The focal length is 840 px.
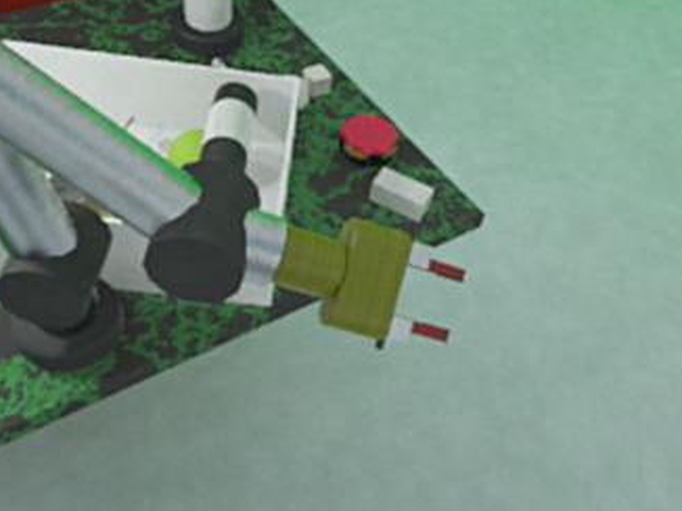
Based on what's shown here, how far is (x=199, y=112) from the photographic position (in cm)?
119.0

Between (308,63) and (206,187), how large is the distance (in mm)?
649

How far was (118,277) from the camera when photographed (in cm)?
100.9

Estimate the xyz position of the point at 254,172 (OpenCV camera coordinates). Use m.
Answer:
(-0.123, -0.117, 1.181)

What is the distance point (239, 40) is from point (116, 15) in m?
0.218

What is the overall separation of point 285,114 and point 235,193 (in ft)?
1.406

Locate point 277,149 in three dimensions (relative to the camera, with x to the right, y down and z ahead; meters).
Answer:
(-0.093, -0.154, 1.218)

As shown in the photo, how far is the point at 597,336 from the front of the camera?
2057mm

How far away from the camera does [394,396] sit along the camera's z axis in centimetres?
187.5

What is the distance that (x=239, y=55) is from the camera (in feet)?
4.460

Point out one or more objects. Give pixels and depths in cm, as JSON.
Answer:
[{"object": "can", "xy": [369, 141], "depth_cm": 120.6}, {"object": "block", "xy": [400, 193], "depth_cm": 114.6}]

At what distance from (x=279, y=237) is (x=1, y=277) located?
0.287m

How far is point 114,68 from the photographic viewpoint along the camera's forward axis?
114.0cm

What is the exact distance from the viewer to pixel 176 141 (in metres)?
1.104

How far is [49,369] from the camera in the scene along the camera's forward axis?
93.4cm
